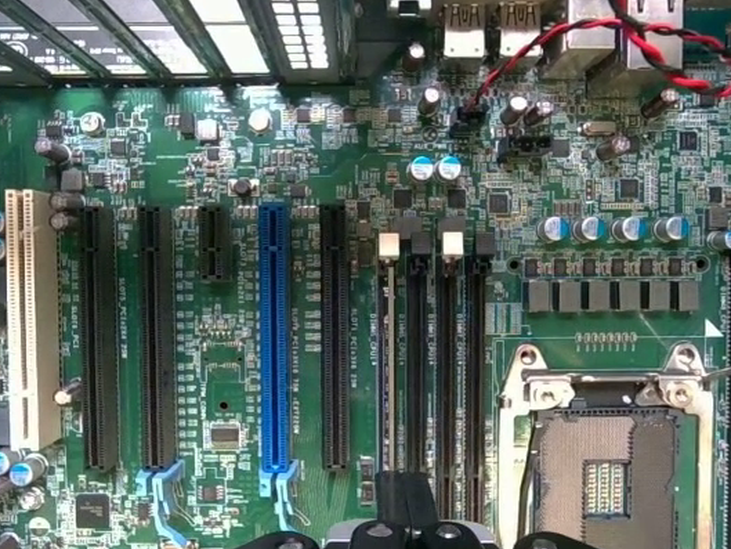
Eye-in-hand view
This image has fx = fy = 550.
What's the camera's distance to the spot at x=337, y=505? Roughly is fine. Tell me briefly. About 19 cm from the camera.
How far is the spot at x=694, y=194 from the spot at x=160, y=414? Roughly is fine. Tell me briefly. ~20 cm
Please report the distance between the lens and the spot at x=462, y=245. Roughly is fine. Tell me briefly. About 19 cm from the camera.
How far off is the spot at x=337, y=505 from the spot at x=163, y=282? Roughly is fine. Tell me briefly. Just about 10 cm.
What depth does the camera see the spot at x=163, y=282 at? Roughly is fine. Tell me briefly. The camera is 19 cm from the spot at x=163, y=282.
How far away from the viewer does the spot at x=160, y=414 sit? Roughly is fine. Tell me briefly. It's roughly 18 cm from the lens.
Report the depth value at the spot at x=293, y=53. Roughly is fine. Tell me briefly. Maybe 16 cm.
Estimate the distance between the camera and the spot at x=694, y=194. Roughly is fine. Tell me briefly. Depth: 19 cm.
